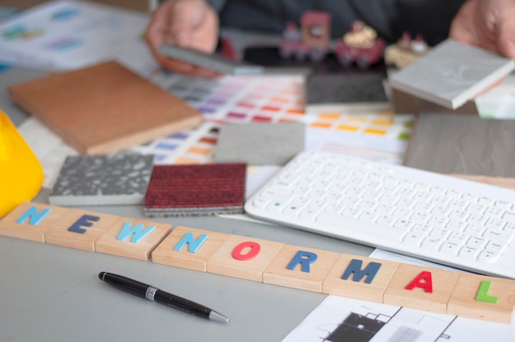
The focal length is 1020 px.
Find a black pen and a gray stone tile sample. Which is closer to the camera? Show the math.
Black pen: at (160, 297), depth ≈ 103.3 cm
Gray stone tile sample: at (452, 74), depth ≈ 128.6 cm
Compare the depths: 103.3 < 128.6
Closer: black pen
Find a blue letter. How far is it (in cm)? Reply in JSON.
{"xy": [359, 272], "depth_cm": 104.4}
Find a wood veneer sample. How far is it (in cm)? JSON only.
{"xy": [104, 107], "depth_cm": 140.3}
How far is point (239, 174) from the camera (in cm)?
121.6
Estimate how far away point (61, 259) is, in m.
1.108
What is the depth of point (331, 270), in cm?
105.2
